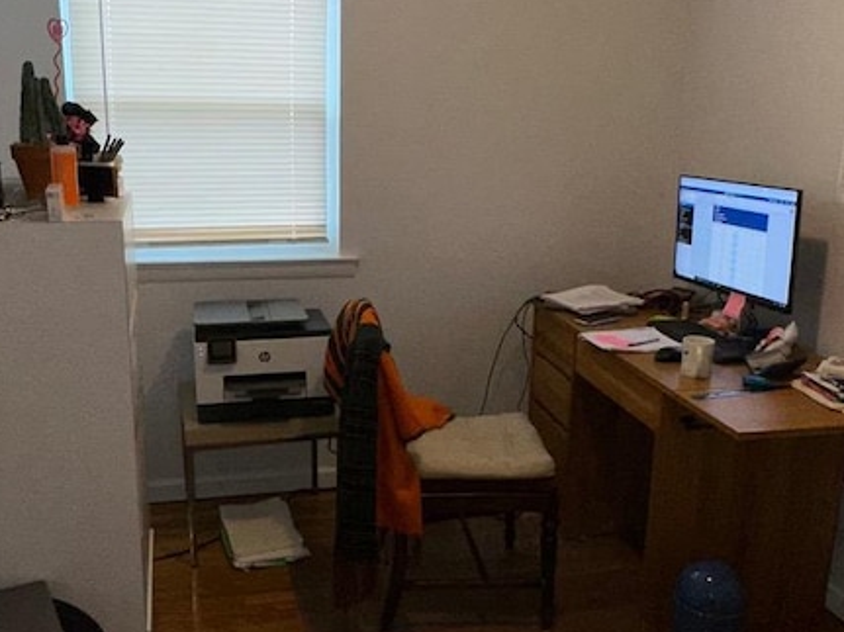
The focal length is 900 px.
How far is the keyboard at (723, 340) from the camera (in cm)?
284.0
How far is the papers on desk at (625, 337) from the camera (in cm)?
285.4
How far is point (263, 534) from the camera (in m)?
3.135
